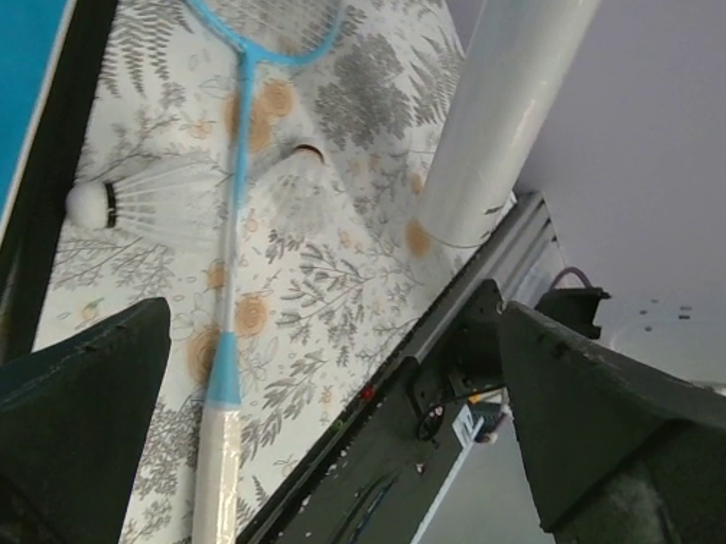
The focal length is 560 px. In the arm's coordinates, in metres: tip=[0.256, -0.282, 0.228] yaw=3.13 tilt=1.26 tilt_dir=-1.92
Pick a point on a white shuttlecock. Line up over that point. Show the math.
White shuttlecock: at (150, 209)
Spot straight below the gripper: (33, 344)
Offset right in the picture ≈ 0.047 m
Offset up in the picture ≈ 0.081 m
Picture right, in the arm's axes = (cos(yaw), sin(yaw)) = (cos(3.13), sin(3.13)) = (-1.000, 0.012)
Picture up, in the arm's axes = (-sin(yaw), cos(yaw)) = (-0.012, -1.000)
Move = offset right × picture right + offset up × picture up = 0.047 × (-1.000, 0.012) + 0.081 × (-0.012, -1.000) = (-0.048, -0.080) m
Target = tip + move = (0.256, -0.282) + (-0.048, -0.080) = (0.208, -0.362) m
Distance to move = √((-0.048)² + (-0.080)²) = 0.093 m
Lined up already (within 0.02 m)? 0.093 ≥ 0.02, so no
